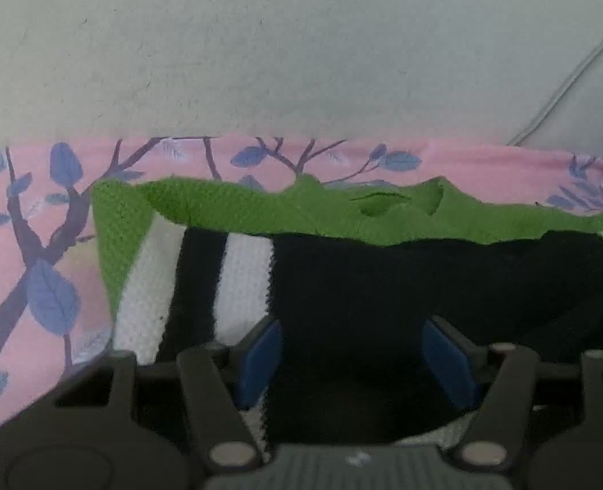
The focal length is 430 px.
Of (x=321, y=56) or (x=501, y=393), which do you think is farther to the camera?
(x=321, y=56)

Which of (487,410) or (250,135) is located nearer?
(487,410)

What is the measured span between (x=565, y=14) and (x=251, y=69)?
308mm

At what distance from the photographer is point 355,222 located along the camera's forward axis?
24.4 centimetres

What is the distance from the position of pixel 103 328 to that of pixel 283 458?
14.1 cm

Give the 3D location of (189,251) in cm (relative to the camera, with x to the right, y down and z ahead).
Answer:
(-5.0, 0.3, 18.4)

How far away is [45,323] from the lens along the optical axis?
0.545 feet

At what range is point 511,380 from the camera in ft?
0.255

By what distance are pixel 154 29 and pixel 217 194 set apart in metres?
0.136

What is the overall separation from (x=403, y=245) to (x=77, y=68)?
0.251m

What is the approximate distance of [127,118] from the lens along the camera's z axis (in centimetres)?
28.7

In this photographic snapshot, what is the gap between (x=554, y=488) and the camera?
4.5 centimetres

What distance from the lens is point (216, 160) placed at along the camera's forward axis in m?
0.304

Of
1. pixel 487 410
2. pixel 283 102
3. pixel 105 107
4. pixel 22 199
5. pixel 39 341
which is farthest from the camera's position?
pixel 283 102

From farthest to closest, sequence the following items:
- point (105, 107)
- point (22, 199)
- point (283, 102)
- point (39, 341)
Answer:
1. point (283, 102)
2. point (105, 107)
3. point (22, 199)
4. point (39, 341)

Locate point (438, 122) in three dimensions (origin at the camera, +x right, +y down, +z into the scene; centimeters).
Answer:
(12.4, -11.3, 36.1)

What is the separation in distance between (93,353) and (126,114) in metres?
0.193

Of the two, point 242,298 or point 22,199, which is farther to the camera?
point 22,199

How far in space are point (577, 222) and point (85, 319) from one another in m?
0.347

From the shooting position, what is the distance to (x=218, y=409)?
0.075 meters

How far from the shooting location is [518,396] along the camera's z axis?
2.78 inches

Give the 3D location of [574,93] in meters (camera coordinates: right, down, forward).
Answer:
(0.298, -0.168, 0.374)

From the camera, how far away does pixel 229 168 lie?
301 mm
